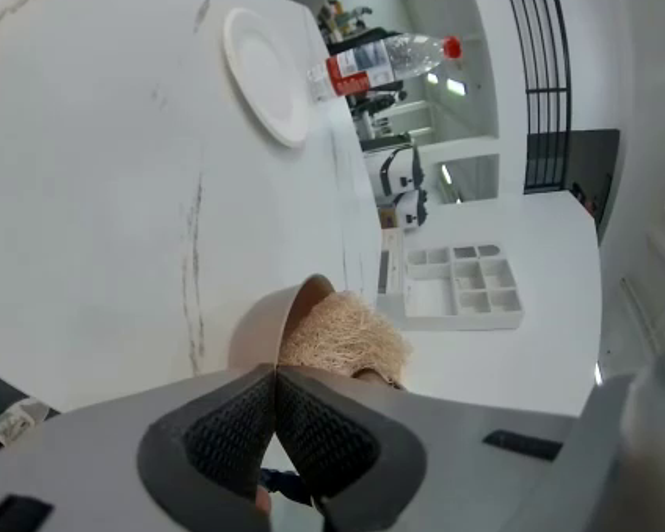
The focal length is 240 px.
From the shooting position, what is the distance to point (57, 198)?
48 millimetres

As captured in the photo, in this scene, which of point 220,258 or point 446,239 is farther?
point 446,239

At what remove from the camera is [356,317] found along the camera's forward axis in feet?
0.483

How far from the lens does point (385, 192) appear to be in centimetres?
289.0

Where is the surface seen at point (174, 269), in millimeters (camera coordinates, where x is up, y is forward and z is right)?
(-3, 103, -79)

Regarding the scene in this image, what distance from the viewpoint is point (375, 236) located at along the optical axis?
70.5cm

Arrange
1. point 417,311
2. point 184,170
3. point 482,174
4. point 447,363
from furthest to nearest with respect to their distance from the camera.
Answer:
1. point 482,174
2. point 417,311
3. point 447,363
4. point 184,170

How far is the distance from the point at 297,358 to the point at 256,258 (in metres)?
0.078

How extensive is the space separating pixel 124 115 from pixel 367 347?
186 mm

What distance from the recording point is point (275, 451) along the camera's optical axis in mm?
194

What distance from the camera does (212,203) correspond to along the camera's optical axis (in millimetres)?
128

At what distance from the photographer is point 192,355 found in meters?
0.112

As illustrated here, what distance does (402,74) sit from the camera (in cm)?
27.9

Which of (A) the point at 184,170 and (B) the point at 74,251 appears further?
(A) the point at 184,170

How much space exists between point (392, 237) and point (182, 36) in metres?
2.641

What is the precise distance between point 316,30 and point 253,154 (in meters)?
0.460

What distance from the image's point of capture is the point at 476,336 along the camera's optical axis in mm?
2226

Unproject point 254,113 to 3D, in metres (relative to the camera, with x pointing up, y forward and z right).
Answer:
(0.131, 0.171, -0.061)

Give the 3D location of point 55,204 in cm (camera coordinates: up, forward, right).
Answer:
(2.2, 4.8, -10.0)

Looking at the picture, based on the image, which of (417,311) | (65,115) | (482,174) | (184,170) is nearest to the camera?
(65,115)

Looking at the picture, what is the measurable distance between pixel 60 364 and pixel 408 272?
9.480ft

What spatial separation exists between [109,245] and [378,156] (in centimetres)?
291.7

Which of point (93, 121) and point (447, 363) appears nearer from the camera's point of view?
point (93, 121)
